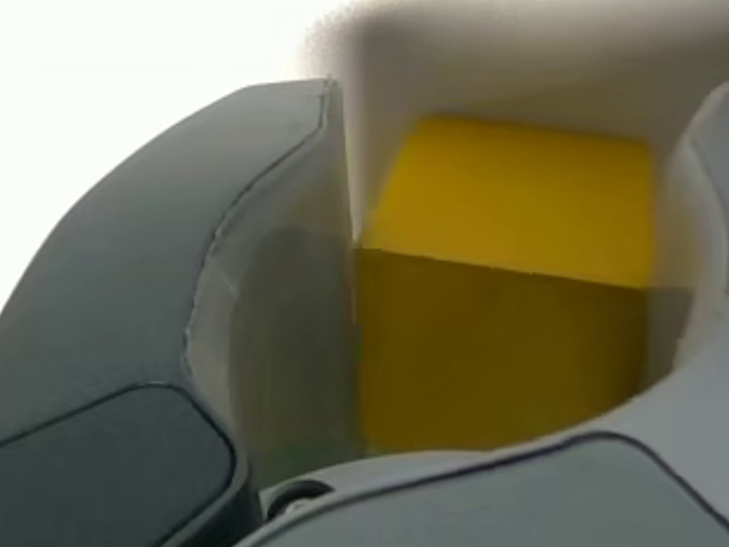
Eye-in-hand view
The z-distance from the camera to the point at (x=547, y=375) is 0.126 metres.
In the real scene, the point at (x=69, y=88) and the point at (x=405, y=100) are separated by 0.066 metres, point to point.
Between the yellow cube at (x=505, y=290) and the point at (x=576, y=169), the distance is 0.030 metres.
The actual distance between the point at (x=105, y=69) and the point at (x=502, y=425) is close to 0.096 metres.
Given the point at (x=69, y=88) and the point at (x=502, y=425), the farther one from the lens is the point at (x=69, y=88).
